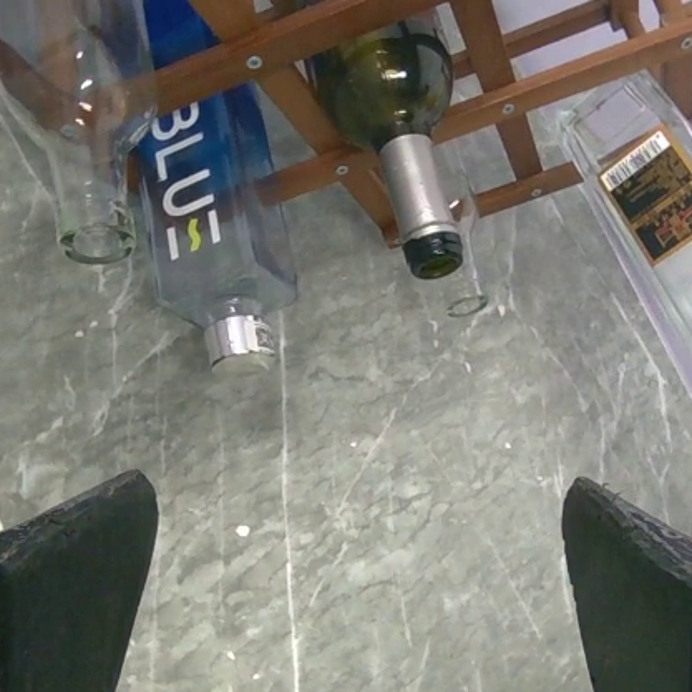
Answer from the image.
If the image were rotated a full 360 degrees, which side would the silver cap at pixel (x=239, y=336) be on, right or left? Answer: Left.
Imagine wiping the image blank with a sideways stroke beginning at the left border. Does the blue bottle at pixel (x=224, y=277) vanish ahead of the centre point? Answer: Yes.
